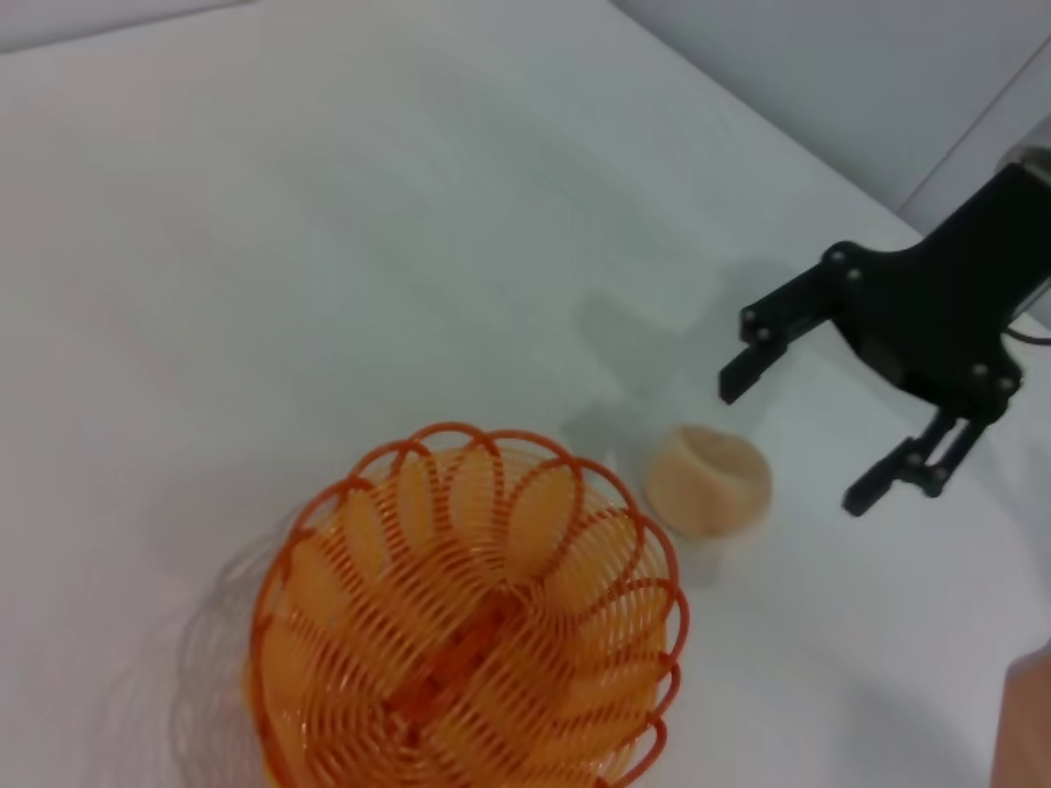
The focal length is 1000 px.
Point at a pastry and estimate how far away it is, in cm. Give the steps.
Position in the image: (708, 480)
Edge pixels: (644, 468), (768, 504)
Size in the image = √((768 − 644)² + (504 − 468)²) = 129 px
True size ≈ 5.8 cm
Distance from the camera = focal length × true size ÷ size in the image = 1000 × 5.8 ÷ 129 = 45.0 cm
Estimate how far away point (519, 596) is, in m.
0.378
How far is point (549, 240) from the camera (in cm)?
58.8
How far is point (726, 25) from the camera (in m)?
0.868
